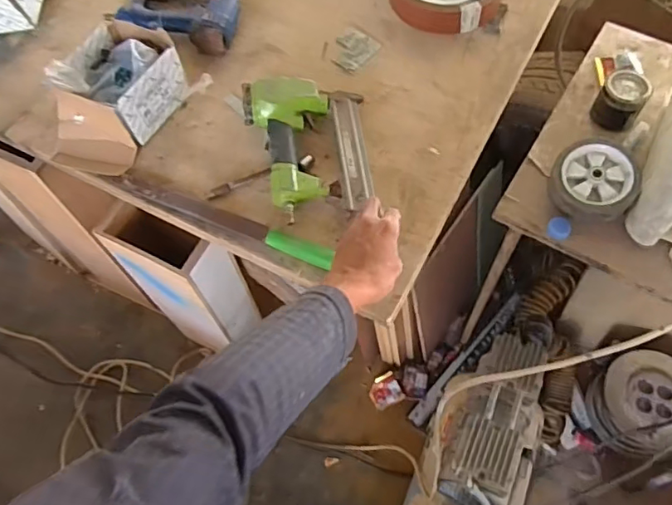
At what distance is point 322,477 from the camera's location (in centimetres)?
134.5

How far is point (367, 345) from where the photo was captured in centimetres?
141.4

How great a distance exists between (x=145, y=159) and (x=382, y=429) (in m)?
0.913

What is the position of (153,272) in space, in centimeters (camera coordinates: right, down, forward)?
(-38.2, 4.1, 116.7)

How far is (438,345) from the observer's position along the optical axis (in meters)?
1.453

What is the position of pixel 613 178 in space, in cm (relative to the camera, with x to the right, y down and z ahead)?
(38.5, -10.2, 77.2)

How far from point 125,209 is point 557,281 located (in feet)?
3.286

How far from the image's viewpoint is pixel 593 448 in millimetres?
1334

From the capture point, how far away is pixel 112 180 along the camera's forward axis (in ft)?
2.586

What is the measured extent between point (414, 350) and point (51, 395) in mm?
944

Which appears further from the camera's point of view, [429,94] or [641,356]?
[641,356]

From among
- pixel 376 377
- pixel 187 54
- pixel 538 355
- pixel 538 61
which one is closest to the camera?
pixel 187 54

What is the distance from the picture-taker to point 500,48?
2.823ft

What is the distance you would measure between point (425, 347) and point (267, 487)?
0.510 metres

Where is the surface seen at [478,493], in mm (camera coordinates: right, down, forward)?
(239, 405, 936)

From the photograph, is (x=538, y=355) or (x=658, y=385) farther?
(x=658, y=385)

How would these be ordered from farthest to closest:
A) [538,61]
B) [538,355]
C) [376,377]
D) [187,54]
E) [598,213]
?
[376,377] > [538,61] > [538,355] > [187,54] > [598,213]

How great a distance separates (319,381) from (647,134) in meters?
0.679

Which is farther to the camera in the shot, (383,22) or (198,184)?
(383,22)

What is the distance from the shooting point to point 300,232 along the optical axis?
73.8 centimetres

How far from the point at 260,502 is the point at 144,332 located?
656 millimetres

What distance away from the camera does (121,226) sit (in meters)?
1.046

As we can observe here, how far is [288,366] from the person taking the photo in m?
0.455
